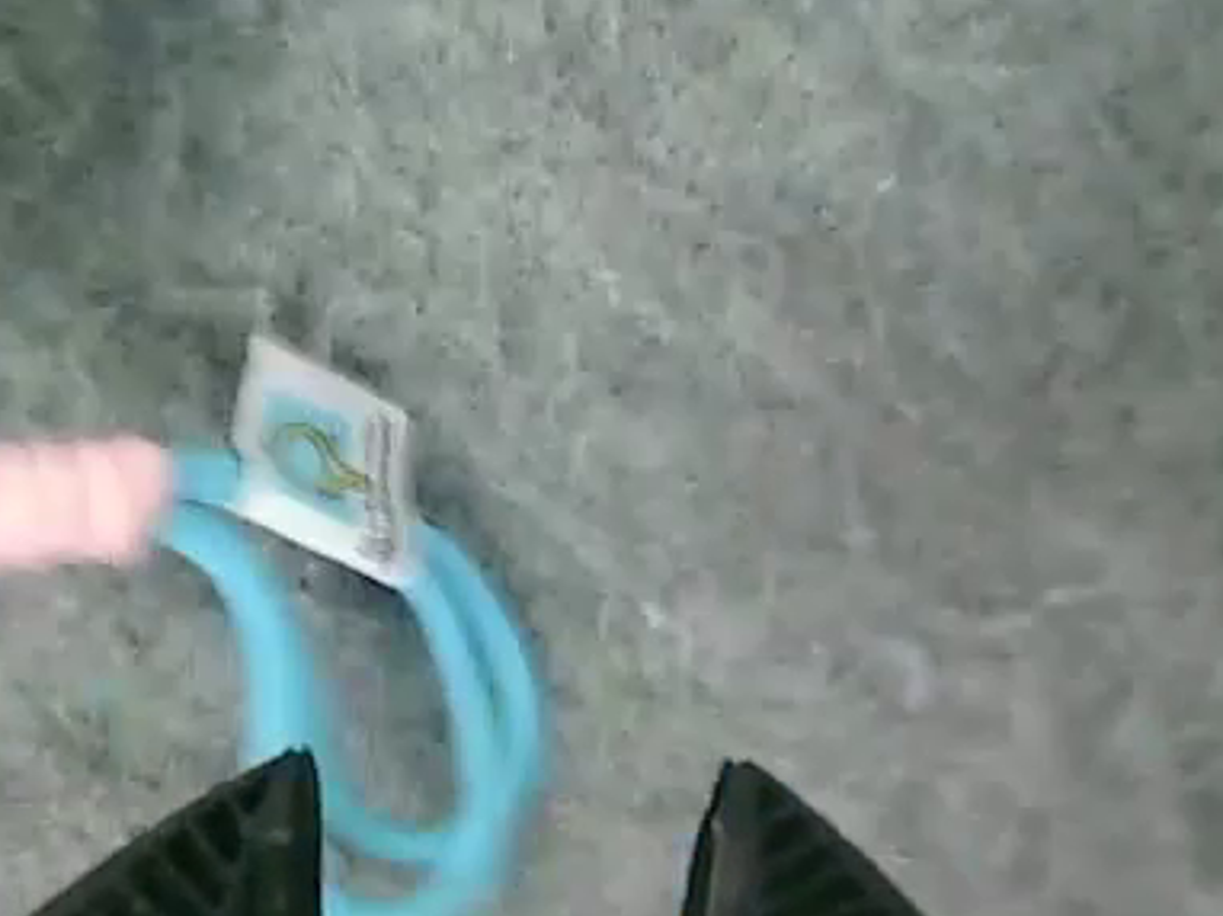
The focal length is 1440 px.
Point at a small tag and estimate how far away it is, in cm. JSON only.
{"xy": [321, 440], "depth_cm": 20.8}
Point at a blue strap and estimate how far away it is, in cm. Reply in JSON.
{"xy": [491, 776], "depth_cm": 21.7}
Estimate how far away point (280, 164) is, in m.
0.202
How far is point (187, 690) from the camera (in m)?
0.219
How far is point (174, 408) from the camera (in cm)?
20.9
